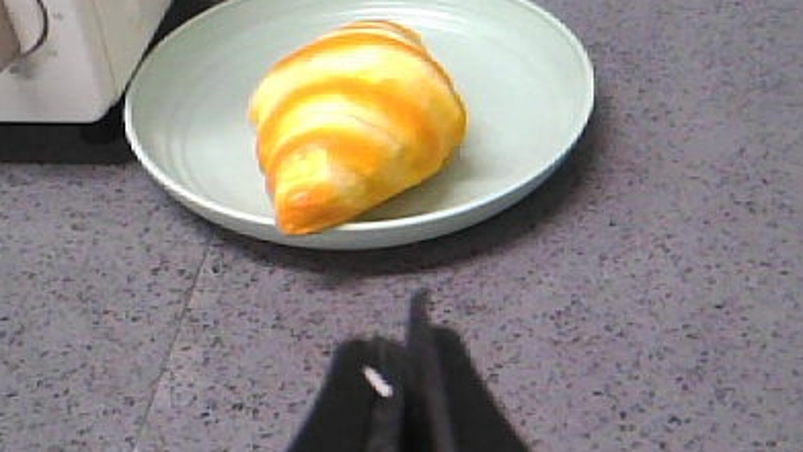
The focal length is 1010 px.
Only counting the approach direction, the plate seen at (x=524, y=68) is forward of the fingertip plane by 337 millimetres.
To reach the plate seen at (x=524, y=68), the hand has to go right.
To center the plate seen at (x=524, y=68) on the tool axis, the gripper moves 59 millimetres right and 59 millimetres down.
